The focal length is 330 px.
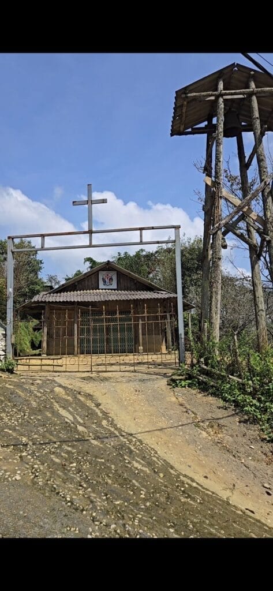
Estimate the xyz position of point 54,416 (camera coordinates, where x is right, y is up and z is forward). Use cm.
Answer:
(-170, -253, 683)

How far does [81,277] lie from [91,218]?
30.6 ft

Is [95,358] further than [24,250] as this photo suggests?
Yes

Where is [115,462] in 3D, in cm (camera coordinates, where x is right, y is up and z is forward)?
(-32, -253, 498)

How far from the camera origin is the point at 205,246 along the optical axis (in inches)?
457

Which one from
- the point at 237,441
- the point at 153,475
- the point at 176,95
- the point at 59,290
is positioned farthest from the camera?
the point at 59,290

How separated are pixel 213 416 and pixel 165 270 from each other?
25.2 meters

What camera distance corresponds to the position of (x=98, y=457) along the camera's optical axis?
511 cm

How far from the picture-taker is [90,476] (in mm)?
4516

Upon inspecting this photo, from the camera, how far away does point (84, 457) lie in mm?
5078

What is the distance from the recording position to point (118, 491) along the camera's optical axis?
4.19m

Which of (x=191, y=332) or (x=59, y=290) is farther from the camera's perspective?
(x=59, y=290)

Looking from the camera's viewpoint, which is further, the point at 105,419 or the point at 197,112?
the point at 197,112

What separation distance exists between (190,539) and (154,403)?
23.2 feet

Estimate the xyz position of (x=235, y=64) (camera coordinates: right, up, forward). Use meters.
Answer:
(3.02, 7.05, 10.04)

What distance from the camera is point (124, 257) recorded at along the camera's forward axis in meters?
35.2

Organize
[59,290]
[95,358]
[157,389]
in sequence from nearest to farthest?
[157,389] < [95,358] < [59,290]

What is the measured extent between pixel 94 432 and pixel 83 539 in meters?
5.35

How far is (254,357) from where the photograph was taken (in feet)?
24.9

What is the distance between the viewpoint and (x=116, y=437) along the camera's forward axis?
596 cm

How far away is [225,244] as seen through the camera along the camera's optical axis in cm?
1012

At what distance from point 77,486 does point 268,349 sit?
5618 mm

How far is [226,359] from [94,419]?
363 cm
